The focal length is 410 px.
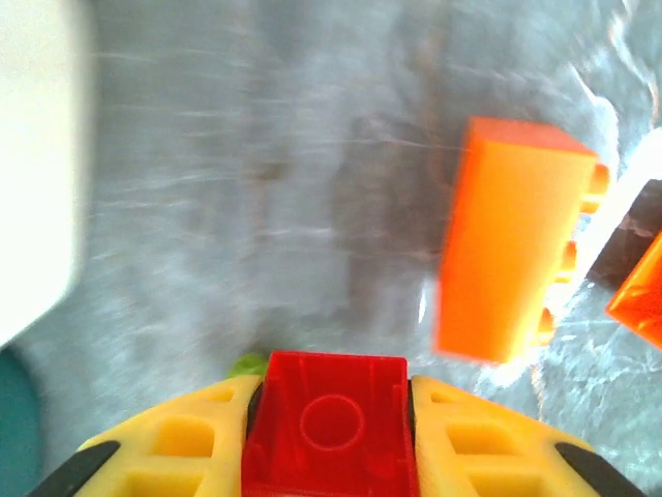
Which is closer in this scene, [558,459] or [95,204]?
[558,459]

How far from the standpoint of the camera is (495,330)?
8.6 cm

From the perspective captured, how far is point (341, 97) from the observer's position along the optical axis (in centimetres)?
10.4

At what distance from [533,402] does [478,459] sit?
0.08 metres

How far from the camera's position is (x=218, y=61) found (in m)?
0.11

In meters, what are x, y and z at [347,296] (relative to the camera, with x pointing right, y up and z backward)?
(0.004, -0.016, -0.128)

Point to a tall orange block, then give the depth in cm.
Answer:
[507,238], 7.7 cm

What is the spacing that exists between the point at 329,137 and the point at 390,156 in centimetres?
1.7

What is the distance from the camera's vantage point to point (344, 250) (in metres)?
0.12

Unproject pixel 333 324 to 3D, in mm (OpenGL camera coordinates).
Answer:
(-1, -26, -134)

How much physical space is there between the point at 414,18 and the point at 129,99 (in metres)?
0.08

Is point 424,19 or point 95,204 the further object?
point 95,204

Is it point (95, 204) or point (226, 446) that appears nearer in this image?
point (226, 446)

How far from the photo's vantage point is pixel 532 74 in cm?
9.1

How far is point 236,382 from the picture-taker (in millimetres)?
83

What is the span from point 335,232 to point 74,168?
0.08m

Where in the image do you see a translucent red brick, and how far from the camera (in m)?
(331, 436), 0.079 m

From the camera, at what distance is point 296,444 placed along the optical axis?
0.08 metres

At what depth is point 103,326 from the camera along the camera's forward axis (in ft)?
0.54
